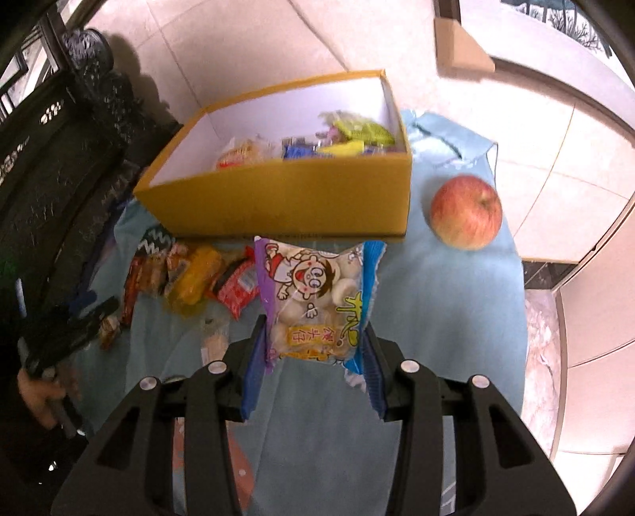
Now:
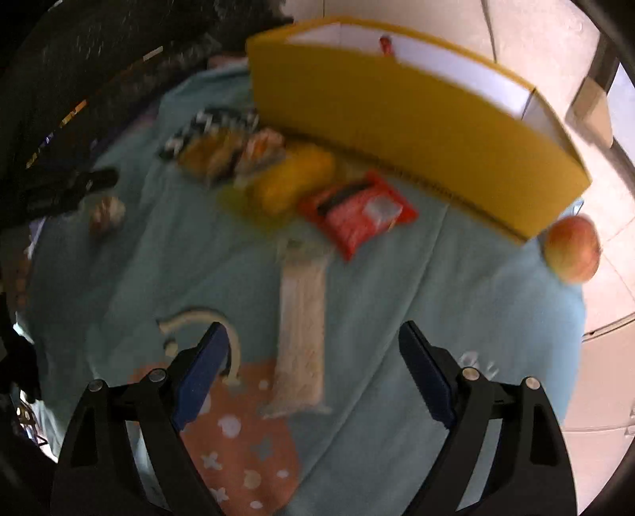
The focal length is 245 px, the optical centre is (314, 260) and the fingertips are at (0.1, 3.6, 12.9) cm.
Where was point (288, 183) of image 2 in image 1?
[190, 284]
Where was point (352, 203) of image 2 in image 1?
[229, 282]
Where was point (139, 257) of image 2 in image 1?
[132, 355]
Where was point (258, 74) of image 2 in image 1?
[149, 208]
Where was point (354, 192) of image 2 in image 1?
[230, 273]
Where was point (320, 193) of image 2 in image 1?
[213, 281]
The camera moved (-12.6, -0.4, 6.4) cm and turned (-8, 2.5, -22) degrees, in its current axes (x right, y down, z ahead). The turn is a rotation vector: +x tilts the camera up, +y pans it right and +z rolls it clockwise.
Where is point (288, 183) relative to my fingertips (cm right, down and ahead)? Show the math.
In image 1: (190, 284)
Lens distortion: too large to triangulate
Depth: about 18.0 cm
Right of the camera: about -2.0 cm
Down from the camera: about -5.9 cm
From the fingertips = (right, down, depth) - fingertips = (-2.0, -5.9, 18.0) - (0.1, 3.6, 12.9) = (-2.1, -9.5, 5.1) cm
If I closed now, would that point be between the fingertips? no
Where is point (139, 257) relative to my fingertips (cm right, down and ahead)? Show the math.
In image 1: (132, 355)
Lens distortion: too large to triangulate
Depth: about 18.6 cm
Right of the camera: about -16.3 cm
Down from the camera: about -0.2 cm
From the fingertips = (right, down, depth) - fingertips = (-16.3, -0.2, 18.6) - (0.1, 3.6, 12.9) = (-16.4, -3.8, 5.7) cm
If I closed now, would that point be between the fingertips? no
